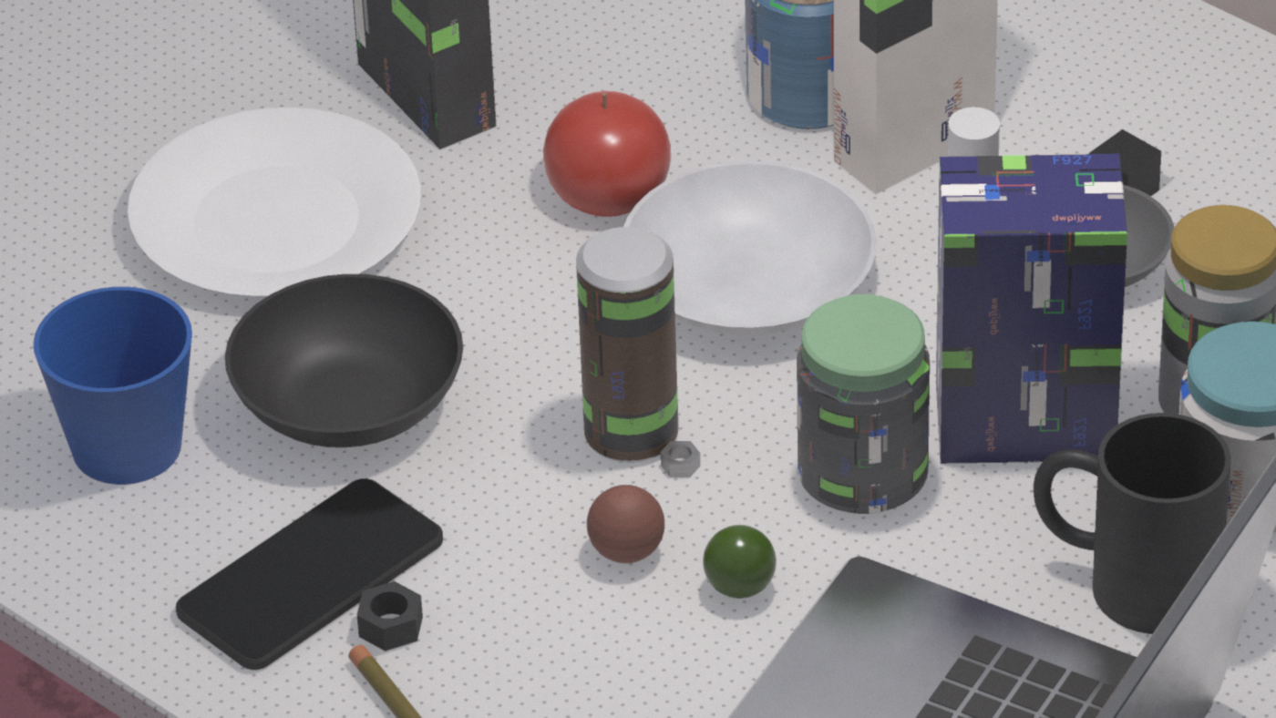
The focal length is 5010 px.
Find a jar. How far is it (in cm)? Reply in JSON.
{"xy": [863, 405], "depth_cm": 269.3}
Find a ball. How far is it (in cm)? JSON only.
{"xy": [625, 524], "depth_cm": 270.2}
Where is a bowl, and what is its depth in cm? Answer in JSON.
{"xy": [344, 359], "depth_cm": 285.6}
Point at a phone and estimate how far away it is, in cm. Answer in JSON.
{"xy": [308, 573], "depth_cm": 272.1}
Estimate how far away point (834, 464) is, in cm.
272.8
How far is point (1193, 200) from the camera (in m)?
2.95
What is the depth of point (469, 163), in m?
2.99
